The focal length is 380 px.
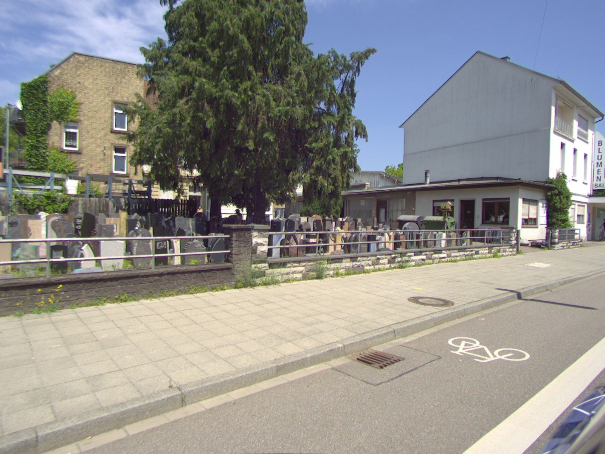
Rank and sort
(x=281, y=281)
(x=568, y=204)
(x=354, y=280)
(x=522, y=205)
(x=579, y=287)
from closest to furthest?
(x=281, y=281) → (x=354, y=280) → (x=579, y=287) → (x=522, y=205) → (x=568, y=204)

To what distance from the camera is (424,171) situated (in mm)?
35007

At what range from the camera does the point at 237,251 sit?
274 inches

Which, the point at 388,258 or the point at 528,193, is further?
the point at 528,193

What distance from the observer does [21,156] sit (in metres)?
27.1

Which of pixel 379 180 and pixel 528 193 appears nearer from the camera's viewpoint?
pixel 528 193

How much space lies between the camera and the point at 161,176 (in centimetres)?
1411

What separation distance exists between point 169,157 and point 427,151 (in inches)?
1056

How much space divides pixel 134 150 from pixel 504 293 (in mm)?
14706

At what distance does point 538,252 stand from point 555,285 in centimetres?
910

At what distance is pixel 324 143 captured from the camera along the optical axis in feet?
37.5

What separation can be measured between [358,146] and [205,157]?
5.31 m

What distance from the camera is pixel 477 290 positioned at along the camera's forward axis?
787cm

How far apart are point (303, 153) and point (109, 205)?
10.5 metres

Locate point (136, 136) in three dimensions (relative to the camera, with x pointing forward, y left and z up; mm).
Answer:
(16587, 7529, 3924)

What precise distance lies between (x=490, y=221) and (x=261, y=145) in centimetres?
2276

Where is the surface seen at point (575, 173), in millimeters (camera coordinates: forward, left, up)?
(27997, -19601, 3696)

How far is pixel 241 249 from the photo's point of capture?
277 inches

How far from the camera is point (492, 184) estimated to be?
73.3ft

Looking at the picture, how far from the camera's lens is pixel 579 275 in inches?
434

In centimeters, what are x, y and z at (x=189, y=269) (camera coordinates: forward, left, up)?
(630, 192, -70)

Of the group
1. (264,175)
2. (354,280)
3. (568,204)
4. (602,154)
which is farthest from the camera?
(602,154)

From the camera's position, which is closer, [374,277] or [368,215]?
[374,277]
